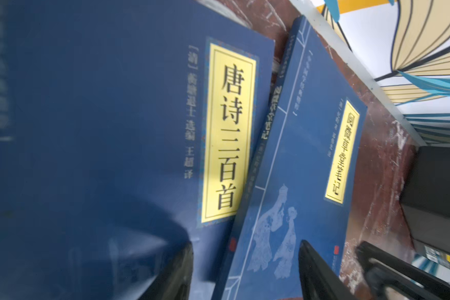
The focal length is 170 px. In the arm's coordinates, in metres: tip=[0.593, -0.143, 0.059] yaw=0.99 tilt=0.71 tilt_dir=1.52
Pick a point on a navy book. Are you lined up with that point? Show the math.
Navy book: at (295, 206)
Where the gripper would land if it went straight down: (239, 241)
Error right in the image ≈ 0.050 m
Error up in the image ≈ 0.006 m
Image right, in the arm's axes = (cos(yaw), sin(yaw)) = (cos(0.99), sin(0.99)) = (0.549, 0.836)
Image up, in the arm's axes = (-sin(yaw), cos(yaw)) = (-0.836, 0.549)
Move = error right · image right + error up · image up = 0.050 · (0.549, 0.836) + 0.006 · (-0.836, 0.549) = (0.022, 0.045) m
Target = tip + move = (0.593, -0.143) + (0.022, 0.045) = (0.615, -0.098) m
Distance to move = √(0.022² + 0.045²) = 0.050 m
Lined up (within 0.02 m)? 0.050 ≥ 0.02, so no
